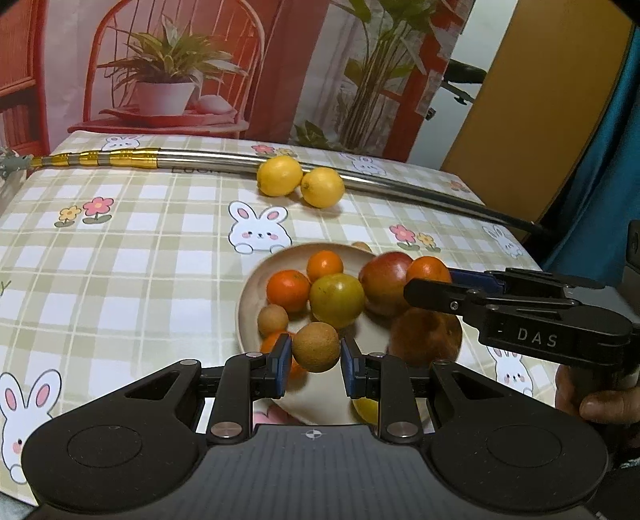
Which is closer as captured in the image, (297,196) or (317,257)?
(317,257)

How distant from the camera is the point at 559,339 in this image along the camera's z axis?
0.098 m

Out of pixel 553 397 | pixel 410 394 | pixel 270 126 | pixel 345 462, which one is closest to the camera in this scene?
pixel 345 462

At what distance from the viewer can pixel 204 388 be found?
94 mm

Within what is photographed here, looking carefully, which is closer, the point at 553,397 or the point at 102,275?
the point at 102,275

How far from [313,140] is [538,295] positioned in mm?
710

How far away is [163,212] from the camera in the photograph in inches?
12.38

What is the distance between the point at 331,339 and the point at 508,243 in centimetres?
54.1

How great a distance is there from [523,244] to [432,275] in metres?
0.712

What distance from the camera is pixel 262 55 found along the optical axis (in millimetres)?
540

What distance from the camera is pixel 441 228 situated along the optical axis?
0.463 metres

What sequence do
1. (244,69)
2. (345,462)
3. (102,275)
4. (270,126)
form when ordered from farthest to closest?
(270,126) → (244,69) → (102,275) → (345,462)

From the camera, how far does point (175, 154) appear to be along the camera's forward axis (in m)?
0.366

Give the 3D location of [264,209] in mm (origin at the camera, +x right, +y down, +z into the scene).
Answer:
(-63, -78, 369)

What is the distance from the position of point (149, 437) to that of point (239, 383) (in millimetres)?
37

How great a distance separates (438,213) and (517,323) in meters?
0.422

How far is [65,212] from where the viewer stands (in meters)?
0.266

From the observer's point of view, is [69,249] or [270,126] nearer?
[69,249]

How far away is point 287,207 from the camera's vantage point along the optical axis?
15.12 inches

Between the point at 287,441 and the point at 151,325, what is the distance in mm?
207

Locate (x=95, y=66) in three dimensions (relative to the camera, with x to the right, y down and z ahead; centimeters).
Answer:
(-48.0, -44.9, 40.3)

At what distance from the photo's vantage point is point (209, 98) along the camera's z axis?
0.583 meters

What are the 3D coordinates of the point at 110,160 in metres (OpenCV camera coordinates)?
(-0.295, -0.160, 0.339)
